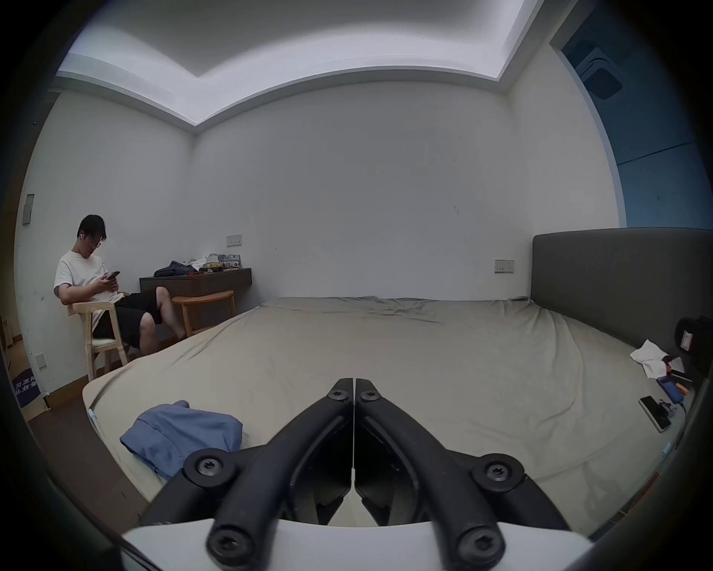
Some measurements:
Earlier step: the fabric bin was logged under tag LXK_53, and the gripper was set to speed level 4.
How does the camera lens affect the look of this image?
It gives a wide fisheye view with curved lines and dark corners.
how much deeper in the frame is the point at column 278, row 262 than the desk located at column 196, row 283
A rough figure will do. Answer in a sentence.
Behind the desk located at column 196, row 283, at a greater camera distance, sits the point at column 278, row 262, by 0.5 m.
How far into the scene is the point at column 413, row 121, counting from the camera? A rough figure will do. Answer in a sentence.
Seen from the camera, the point at column 413, row 121 lies at a depth of 1.3 m.
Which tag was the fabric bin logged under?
LXK_53
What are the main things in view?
A bed with a pale sheet, a crumpled blue cloth, a seated person, a chair, a stool, a desk, some small items by the headboard and a black gripper.
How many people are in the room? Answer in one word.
One
